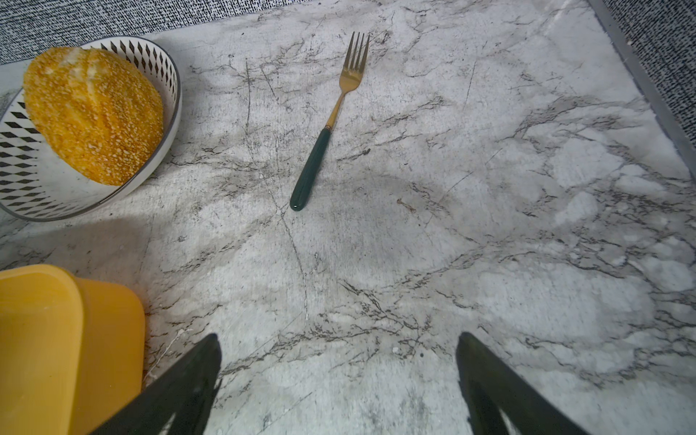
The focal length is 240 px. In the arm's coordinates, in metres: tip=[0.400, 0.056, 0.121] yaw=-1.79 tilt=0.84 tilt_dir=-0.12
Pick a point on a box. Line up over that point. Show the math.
Box: at (56, 339)
Going straight down, the gripper lands at: (355, 331)
Offset right in the image ≈ -0.263 m
Offset up in the image ≈ -0.010 m
Image right, in the arm's axes = (cos(yaw), sin(yaw)) = (cos(-1.79), sin(-1.79)) = (-0.217, -0.976)
Image up, in the arm's axes = (-sin(yaw), cos(yaw)) = (0.976, -0.217)
Move = offset right × image right + offset up × image up = -0.263 × (-0.217, -0.976) + (-0.010) × (0.976, -0.217) = (0.047, 0.259) m
New position = tip + move = (0.400, 0.056) + (0.047, 0.259) = (0.447, 0.315) m
Distance to move = √(0.047² + 0.259²) = 0.263 m
Lined up already (within 0.02 m)? 0.263 ≥ 0.02, so no
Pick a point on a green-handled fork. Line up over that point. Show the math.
Green-handled fork: at (328, 124)
Going straight down, the gripper lands at: (355, 331)
Offset right in the image ≈ -0.025 m
Offset up in the image ≈ 0.185 m
Image right, in the arm's axes = (cos(yaw), sin(yaw)) = (cos(-1.79), sin(-1.79)) = (-0.217, -0.976)
Image up, in the arm's axes = (-sin(yaw), cos(yaw)) = (0.976, -0.217)
Move = offset right × image right + offset up × image up = -0.025 × (-0.217, -0.976) + 0.185 × (0.976, -0.217) = (0.186, -0.016) m
New position = tip + move = (0.400, 0.056) + (0.186, -0.016) = (0.586, 0.040) m
Distance to move = √(0.186² + (-0.016)²) = 0.187 m
Lined up already (within 0.02 m)? 0.187 ≥ 0.02, so no
